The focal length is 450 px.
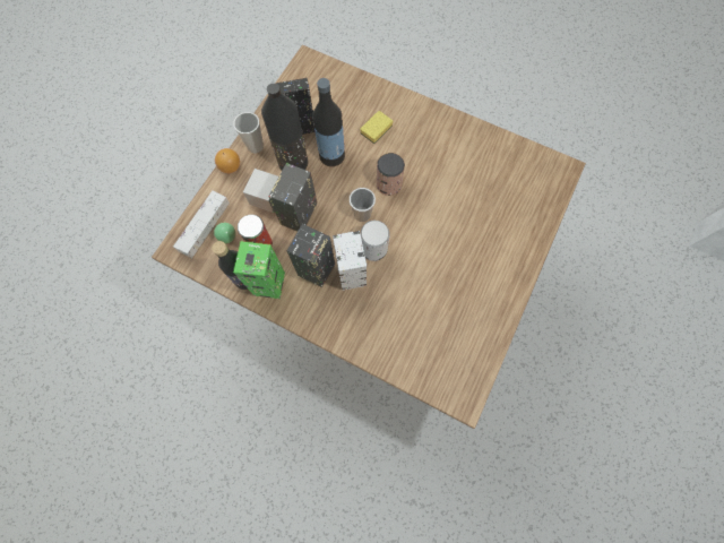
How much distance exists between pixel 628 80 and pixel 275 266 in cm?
207.1

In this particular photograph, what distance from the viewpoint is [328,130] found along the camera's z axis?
115.8 cm

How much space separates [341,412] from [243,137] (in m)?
1.047

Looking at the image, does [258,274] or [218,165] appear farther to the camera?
[218,165]

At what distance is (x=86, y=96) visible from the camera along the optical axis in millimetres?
2180

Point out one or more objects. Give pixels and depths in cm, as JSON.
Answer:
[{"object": "can", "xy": [389, 173], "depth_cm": 118.9}, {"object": "cup", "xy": [362, 203], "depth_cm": 125.9}, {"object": "box", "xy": [260, 189], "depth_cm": 121.5}]

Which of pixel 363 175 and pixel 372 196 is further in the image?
pixel 363 175

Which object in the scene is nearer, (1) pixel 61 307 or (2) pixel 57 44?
(1) pixel 61 307

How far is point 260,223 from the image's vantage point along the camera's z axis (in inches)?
44.58

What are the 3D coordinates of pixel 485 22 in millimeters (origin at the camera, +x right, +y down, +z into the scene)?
(634, -1276, 2315)

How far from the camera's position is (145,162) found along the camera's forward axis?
81.24 inches

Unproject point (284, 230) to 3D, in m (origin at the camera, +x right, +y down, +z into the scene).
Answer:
(-0.216, -0.115, 1.259)

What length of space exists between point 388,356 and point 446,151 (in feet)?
2.067

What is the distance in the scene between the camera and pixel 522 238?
1.248 m

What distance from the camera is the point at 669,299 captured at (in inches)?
72.80

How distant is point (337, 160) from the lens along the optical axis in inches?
51.04

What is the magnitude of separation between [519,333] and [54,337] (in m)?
1.860

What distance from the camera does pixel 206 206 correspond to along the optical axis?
1.242 meters
